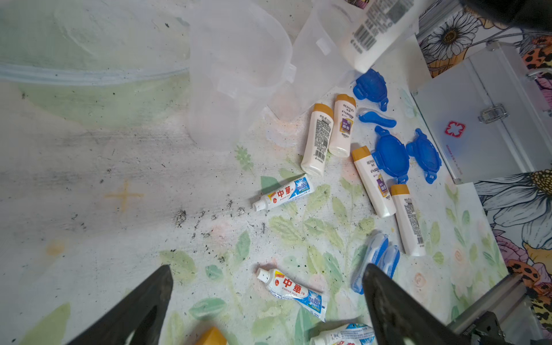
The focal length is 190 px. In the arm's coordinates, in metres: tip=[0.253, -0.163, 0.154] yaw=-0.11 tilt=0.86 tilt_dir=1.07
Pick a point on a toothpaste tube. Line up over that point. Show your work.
Toothpaste tube: at (282, 288)
Going straight down, the gripper lands at: (219, 251)
Offset right in the picture ≈ 0.075 m
Offset up in the picture ≈ -0.040 m
Picture right, in the arm's axes = (cos(yaw), sin(yaw)) = (cos(-0.11), sin(-0.11)) = (0.994, -0.110)
Picture up, in the arm's axes = (-sin(yaw), cos(yaw)) = (0.110, 0.994)
Move = offset right × picture right + offset up × picture up = 0.075 × (0.994, -0.110) + (-0.040) × (0.110, 0.994) = (0.070, -0.048) m
Goal = tip + move = (0.253, -0.163) + (0.070, -0.048) = (0.323, -0.211) m
Length of the move = √(0.070² + (-0.048)²) = 0.085 m
Lined up before the move (within 0.02 m)? 0.085 ≥ 0.02, so no
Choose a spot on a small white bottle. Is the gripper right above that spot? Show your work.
Small white bottle: at (346, 103)
Going straight down, the gripper lands at: (219, 251)
Offset right in the picture ≈ 0.213 m
Offset up in the picture ≈ 0.234 m
Picture right, in the arm's axes = (cos(yaw), sin(yaw)) = (cos(-0.11), sin(-0.11)) = (0.994, -0.110)
Picture up, in the arm's axes = (-sin(yaw), cos(yaw)) = (0.110, 0.994)
Move = offset right × picture right + offset up × picture up = 0.213 × (0.994, -0.110) + 0.234 × (0.110, 0.994) = (0.237, 0.209) m
Goal = tip + move = (0.253, -0.163) + (0.237, 0.209) = (0.490, 0.046) m
Length of the move = √(0.237² + 0.209²) = 0.316 m
Lined up (within 0.02 m)? 0.316 ≥ 0.02, so no
